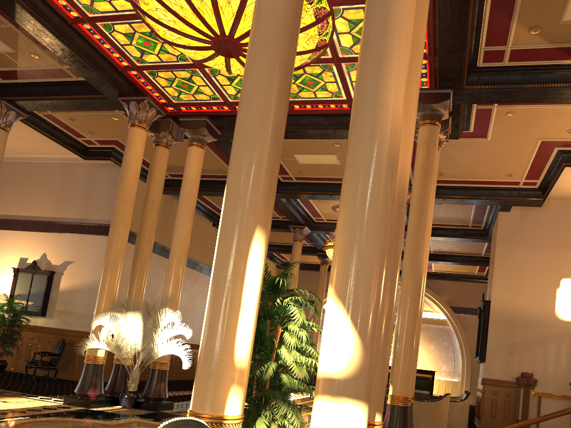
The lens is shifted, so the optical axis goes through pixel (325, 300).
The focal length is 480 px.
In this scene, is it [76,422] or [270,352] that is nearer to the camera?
[270,352]

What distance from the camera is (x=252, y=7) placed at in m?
6.29

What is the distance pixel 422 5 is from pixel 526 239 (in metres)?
10.2

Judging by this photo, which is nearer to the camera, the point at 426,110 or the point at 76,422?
the point at 76,422

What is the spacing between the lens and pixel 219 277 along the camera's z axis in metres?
3.16

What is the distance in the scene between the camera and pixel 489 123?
30.8 ft

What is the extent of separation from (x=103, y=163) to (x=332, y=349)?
13.3 metres

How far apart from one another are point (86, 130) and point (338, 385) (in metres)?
11.8

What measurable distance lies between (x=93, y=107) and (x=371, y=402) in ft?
30.9

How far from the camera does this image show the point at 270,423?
371 centimetres

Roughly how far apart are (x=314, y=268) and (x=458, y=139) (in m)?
16.2

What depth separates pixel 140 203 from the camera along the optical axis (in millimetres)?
14317

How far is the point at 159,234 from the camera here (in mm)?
15388

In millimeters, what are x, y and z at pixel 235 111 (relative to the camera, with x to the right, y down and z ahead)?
(-1871, -3892, 9998)

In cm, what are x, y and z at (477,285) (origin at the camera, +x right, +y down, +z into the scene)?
(760, -76, 2407)

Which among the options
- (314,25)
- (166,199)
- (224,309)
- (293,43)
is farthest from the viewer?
(166,199)

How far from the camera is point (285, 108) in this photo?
3405 millimetres

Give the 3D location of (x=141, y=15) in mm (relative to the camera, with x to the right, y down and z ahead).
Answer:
(-2757, -4219, 7172)

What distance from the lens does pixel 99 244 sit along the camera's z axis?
13.4m

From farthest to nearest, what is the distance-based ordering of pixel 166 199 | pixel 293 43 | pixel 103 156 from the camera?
pixel 166 199 > pixel 103 156 > pixel 293 43

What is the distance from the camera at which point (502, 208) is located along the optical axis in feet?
42.9

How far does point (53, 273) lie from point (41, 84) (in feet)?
18.2

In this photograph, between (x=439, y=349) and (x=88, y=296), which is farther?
(x=439, y=349)
